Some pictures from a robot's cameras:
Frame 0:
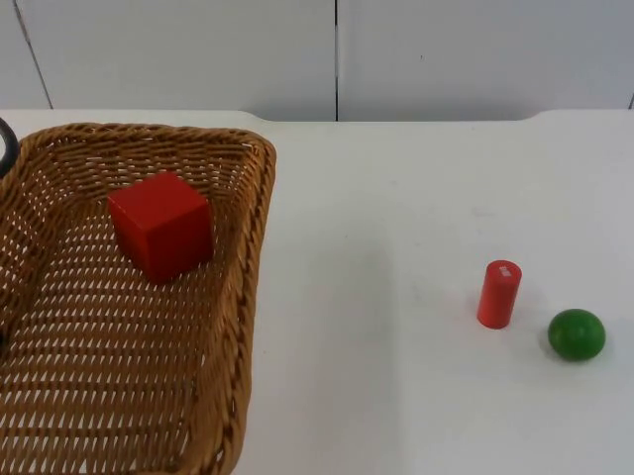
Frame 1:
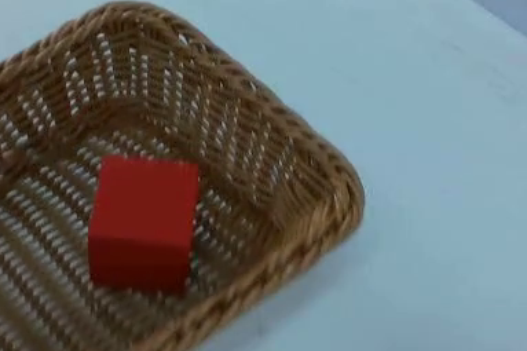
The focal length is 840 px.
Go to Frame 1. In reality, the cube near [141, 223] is 62 mm wide.
